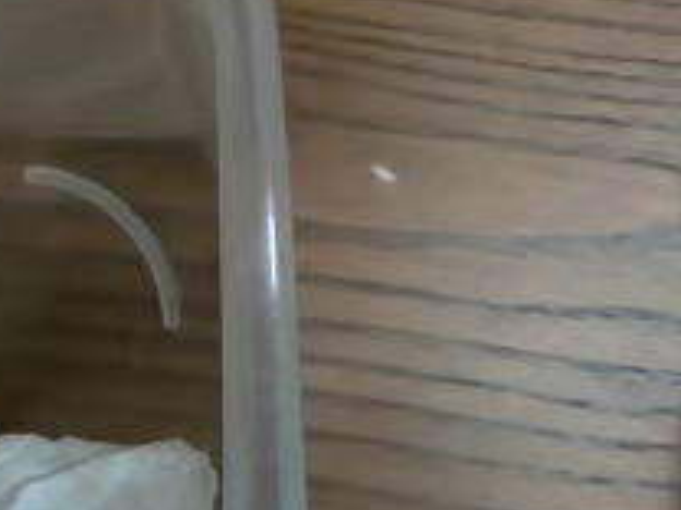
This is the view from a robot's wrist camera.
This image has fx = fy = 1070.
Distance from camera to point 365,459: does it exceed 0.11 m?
yes

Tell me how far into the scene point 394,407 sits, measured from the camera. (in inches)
7 in

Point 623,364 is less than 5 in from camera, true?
no

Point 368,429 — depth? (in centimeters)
19 cm

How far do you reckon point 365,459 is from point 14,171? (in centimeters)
8 cm

